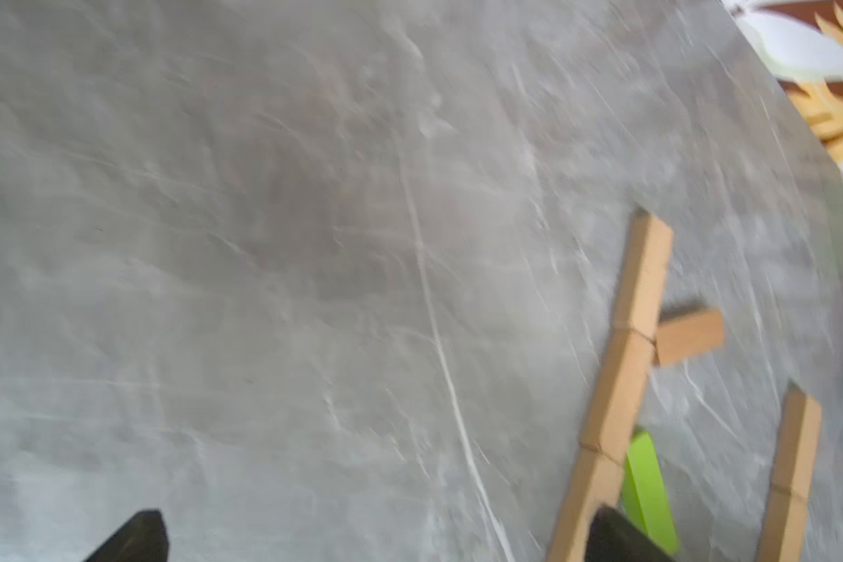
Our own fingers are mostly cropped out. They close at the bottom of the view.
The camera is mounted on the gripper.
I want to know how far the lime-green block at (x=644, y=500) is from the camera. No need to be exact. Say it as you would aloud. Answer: twenty-eight centimetres
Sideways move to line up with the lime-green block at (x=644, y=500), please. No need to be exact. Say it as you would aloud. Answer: right seventeen centimetres
